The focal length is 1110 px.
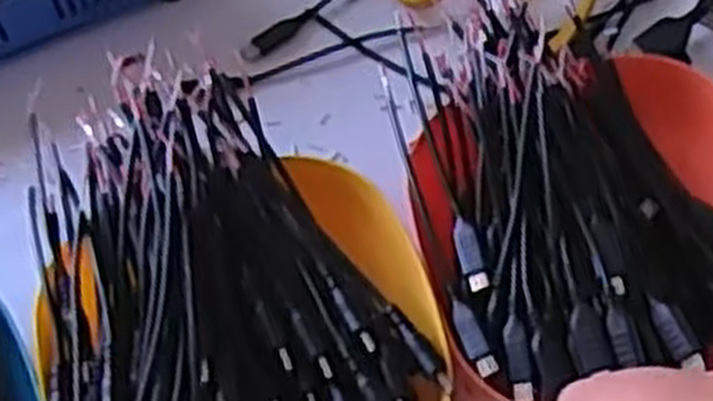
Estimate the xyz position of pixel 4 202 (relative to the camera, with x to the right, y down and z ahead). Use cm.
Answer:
(-14.3, 0.0, 46.6)

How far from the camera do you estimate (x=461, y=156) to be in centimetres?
42.4

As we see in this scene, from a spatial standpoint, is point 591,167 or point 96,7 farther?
point 96,7

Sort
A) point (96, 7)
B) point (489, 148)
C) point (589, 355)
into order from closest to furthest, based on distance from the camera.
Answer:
point (589, 355) → point (489, 148) → point (96, 7)

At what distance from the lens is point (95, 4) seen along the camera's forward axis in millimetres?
493

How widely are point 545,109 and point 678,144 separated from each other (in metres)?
0.064

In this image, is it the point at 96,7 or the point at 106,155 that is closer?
the point at 106,155

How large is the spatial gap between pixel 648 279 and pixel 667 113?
0.082 metres

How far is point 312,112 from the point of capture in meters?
0.475

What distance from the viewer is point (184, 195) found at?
0.402 m

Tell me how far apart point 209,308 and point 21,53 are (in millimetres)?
185

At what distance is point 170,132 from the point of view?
1.346ft

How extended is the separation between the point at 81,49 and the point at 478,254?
8.44 inches

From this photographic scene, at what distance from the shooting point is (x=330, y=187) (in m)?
0.424

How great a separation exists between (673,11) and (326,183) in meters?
0.180

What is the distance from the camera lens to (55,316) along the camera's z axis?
0.402m

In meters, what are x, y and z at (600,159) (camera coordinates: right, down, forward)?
(0.090, -0.015, 0.406)

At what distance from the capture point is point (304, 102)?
18.81 inches

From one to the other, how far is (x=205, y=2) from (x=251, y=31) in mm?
30

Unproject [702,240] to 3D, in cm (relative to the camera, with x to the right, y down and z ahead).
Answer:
(12.8, 1.5, 40.6)

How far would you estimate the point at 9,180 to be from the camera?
1.555 feet

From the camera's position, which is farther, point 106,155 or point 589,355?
point 106,155

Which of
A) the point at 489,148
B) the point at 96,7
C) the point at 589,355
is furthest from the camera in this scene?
the point at 96,7
